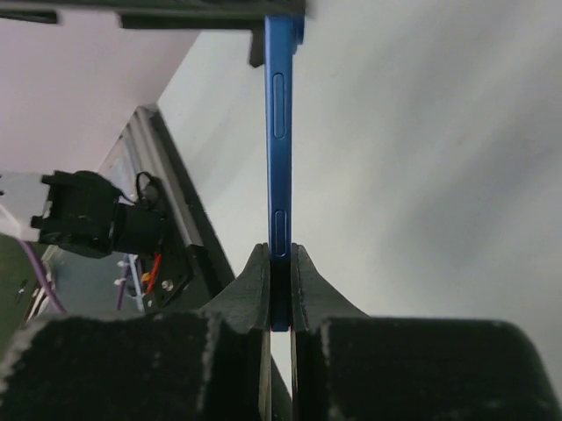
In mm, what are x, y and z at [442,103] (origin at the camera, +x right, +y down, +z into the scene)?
(120, -84, 261)

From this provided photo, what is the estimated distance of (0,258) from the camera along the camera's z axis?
0.87 metres

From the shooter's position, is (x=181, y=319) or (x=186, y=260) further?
(x=186, y=260)

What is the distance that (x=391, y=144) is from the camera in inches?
11.08

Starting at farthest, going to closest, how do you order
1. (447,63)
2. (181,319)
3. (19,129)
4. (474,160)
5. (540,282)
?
(19,129), (447,63), (474,160), (540,282), (181,319)

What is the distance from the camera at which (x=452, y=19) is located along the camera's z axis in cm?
27.3

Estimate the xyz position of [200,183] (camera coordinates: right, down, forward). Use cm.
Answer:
(-11.1, -3.9, 45.3)

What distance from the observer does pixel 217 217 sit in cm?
41.1

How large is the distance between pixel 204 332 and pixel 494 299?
224mm

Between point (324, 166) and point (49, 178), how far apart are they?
0.950 ft

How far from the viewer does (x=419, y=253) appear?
245 millimetres

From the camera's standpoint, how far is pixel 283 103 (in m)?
0.10

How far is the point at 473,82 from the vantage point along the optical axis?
0.817ft

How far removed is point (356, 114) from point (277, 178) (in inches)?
9.11

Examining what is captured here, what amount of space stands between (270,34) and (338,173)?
22.5 cm

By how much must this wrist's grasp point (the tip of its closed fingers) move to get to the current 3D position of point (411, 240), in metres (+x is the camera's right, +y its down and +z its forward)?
(0.094, 0.003, 0.101)

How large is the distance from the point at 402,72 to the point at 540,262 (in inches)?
7.19

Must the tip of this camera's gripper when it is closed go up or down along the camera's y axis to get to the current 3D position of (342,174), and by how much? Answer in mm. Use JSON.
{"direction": "up", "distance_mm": 51}

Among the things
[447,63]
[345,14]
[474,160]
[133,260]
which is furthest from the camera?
[133,260]

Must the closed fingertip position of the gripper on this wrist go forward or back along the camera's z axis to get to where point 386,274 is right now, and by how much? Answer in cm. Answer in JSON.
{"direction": "forward", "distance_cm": 10.7}

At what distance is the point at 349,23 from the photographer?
34.9 centimetres

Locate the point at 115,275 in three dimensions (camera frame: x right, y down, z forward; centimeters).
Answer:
(-27.0, 10.0, 54.3)

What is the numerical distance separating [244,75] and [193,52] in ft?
0.58

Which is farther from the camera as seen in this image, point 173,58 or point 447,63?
point 173,58

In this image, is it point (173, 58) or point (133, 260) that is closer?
point (133, 260)

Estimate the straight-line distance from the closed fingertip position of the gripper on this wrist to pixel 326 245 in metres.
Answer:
0.15

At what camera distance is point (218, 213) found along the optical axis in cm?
41.1
